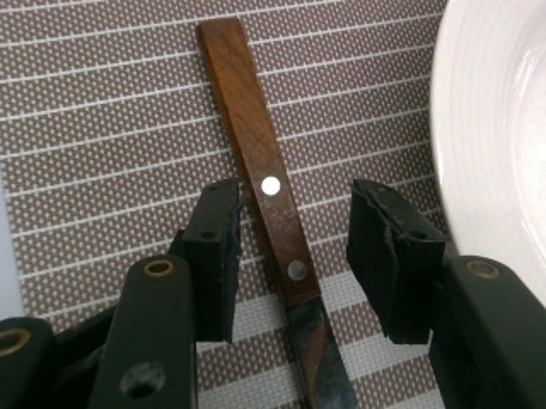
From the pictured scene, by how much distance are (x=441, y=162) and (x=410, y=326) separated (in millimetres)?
45

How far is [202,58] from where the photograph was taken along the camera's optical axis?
13.1 cm

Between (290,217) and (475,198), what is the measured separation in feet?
0.17

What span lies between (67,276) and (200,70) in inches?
3.21

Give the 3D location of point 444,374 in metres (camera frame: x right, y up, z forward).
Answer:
(0.033, -0.033, 0.073)

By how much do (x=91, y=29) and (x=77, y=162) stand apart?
48mm

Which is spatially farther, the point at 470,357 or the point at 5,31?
the point at 5,31

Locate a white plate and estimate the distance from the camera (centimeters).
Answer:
(528, 154), 13.7 centimeters

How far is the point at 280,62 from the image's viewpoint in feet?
0.45

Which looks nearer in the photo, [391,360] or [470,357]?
[470,357]

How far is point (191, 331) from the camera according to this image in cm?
5.6

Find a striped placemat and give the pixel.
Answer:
(92, 128)

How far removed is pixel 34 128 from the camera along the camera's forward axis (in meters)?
0.12

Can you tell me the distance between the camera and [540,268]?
11.0 centimetres

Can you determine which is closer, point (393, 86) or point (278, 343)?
point (278, 343)

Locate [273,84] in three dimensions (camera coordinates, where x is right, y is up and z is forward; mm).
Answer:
(0, 44, 134)

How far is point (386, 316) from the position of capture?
0.08m

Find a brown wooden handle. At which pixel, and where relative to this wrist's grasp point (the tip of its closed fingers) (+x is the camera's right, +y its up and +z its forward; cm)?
(255,154), offset (-1.1, 2.3, 0.6)

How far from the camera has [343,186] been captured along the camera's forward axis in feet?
0.43

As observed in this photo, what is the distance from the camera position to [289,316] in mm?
114
